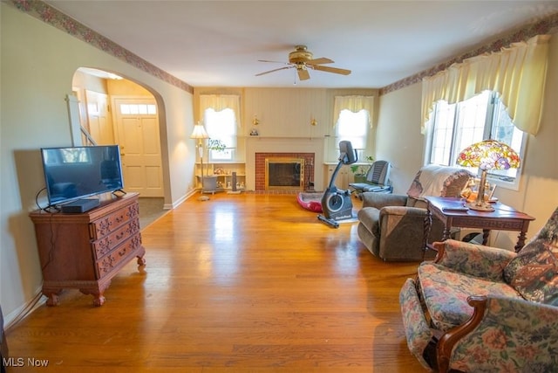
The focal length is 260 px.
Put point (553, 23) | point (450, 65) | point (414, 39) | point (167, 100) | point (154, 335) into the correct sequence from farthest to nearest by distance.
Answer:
point (167, 100)
point (450, 65)
point (414, 39)
point (553, 23)
point (154, 335)

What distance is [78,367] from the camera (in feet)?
5.15

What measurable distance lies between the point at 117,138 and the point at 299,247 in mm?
4555

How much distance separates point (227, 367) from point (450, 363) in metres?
1.25

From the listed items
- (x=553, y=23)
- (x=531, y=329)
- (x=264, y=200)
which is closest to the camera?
(x=531, y=329)

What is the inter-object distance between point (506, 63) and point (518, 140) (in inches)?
30.2

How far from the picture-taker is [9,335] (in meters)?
1.81

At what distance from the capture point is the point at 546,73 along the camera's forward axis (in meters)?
2.29

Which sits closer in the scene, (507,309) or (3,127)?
(507,309)

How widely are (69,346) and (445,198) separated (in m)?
3.36

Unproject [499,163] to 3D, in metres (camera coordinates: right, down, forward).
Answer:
(1.80, -0.19, 2.13)

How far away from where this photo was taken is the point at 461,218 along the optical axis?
214 centimetres

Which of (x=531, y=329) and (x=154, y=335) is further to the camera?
(x=154, y=335)

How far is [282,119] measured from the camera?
617 centimetres

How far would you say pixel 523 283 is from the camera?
160 centimetres

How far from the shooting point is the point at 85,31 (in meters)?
2.63

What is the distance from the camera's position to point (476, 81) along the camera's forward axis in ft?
9.69

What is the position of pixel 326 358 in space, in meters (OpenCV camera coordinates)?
(0.30, 1.08, 1.64)

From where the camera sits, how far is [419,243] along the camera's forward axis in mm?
2832

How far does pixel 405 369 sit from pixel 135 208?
2677mm

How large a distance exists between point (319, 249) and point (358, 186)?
2.28 meters

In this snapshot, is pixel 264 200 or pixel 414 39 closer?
pixel 414 39

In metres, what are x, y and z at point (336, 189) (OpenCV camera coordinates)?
(0.90, 0.05, 4.09)
